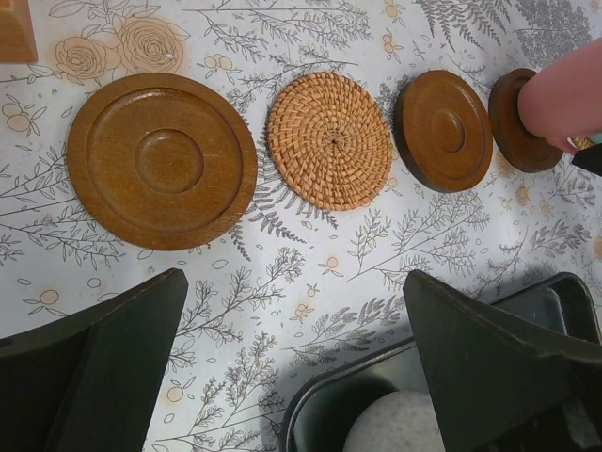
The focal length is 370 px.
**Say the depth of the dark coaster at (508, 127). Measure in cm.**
approx. 35.8 centimeters

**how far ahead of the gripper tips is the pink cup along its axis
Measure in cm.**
approx. 21.3 centimeters

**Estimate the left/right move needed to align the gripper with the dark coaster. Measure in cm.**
right: 20.7 centimeters

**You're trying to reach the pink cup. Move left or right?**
right

